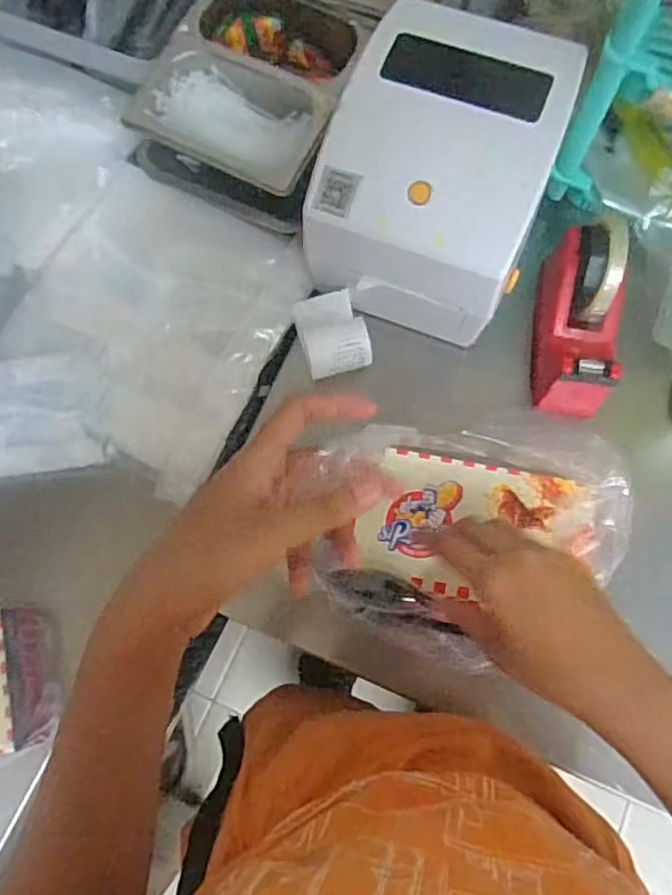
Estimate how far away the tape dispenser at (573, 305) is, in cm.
57.2
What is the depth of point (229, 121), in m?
0.577
